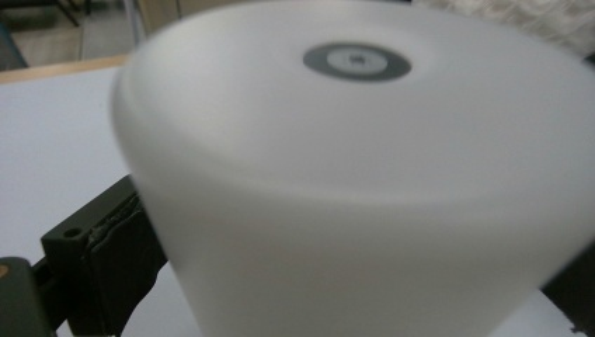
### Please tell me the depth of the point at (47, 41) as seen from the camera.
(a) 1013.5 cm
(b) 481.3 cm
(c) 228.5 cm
c

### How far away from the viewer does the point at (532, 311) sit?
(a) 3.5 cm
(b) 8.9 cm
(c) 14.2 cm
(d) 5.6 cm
c

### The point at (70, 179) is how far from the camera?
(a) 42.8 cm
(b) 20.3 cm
b

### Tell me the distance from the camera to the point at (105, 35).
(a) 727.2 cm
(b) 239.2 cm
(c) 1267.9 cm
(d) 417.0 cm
b

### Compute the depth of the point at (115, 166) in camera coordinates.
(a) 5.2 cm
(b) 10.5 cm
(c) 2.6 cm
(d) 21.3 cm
d

